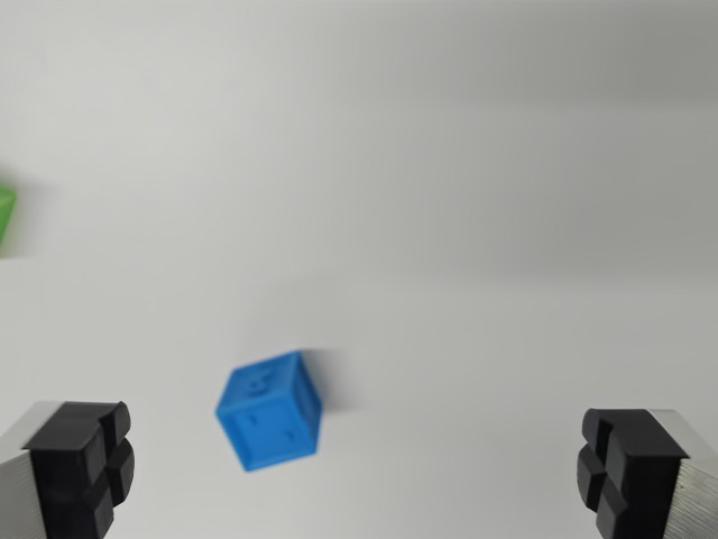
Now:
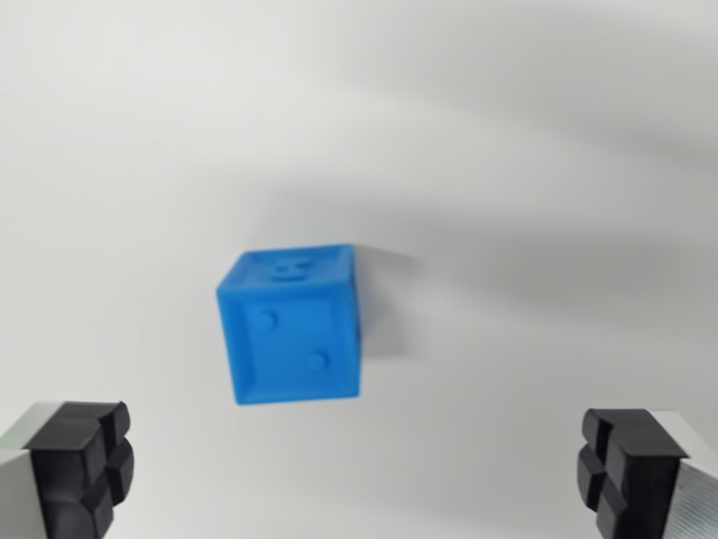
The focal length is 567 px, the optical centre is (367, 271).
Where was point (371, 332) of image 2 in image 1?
[327, 400]
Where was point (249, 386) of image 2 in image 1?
[250, 460]
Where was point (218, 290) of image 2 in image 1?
[216, 411]
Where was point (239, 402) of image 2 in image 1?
[246, 470]
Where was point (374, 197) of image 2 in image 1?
[304, 320]
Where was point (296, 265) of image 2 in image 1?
[262, 378]
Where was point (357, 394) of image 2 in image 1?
[315, 451]
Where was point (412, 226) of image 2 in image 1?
[333, 332]
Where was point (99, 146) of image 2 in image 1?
[128, 329]
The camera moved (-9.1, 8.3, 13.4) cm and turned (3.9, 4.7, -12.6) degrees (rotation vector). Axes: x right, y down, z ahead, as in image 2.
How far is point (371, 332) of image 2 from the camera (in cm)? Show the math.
Same point in image 1: (327, 400)
Lens distortion: small
Without the rotation = (327, 400) rotated by (-3.9, -4.7, 12.6) degrees = (247, 425)
Parallax in x = 247 - 371 = -124 px
Pixels from centre = 247 - 367 = -120 px
Depth = (focal length * move right - pixels from centre * move ahead) / parallax = (567 * (-9.1) - (-120) * 13.4) / (-124) = (-5159.7 - (-1608)) / (-124) = -3551.7 / (-124) = 28.6 cm
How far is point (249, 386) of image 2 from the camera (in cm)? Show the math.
Same point in image 1: (250, 460)
Lens distortion: small
Without the rotation = (250, 460) rotated by (-3.9, -4.7, 12.6) degrees = (152, 472)
Parallax in x = 152 - 249 = -97 px
Pixels from centre = 152 - 367 = -215 px
Depth = (focal length * move right - pixels from centre * move ahead) / parallax = (567 * (-9.1) - (-215) * 13.4) / (-97) = (-5159.7 - (-2881)) / (-97) = -2278.7 / (-97) = 23.5 cm
